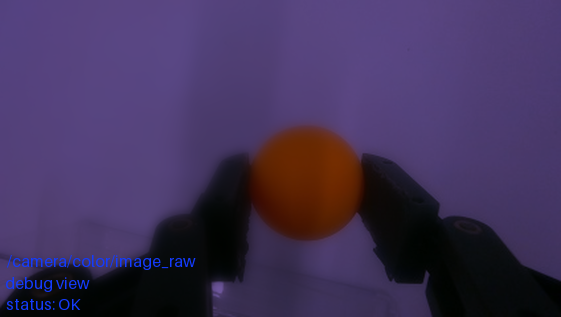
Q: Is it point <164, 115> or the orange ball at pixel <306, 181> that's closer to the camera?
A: The orange ball at pixel <306, 181>
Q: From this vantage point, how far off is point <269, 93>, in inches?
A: About 8.1 inches
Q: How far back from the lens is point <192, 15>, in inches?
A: About 8.6 inches
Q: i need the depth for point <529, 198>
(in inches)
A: About 6.8 inches
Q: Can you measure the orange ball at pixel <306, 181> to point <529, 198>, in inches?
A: About 6.8 inches
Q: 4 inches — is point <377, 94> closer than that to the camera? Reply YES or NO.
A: NO
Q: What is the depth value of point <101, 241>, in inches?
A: About 9.2 inches
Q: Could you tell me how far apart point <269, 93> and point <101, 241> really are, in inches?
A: About 7.2 inches
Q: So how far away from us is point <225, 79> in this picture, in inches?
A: About 8.3 inches
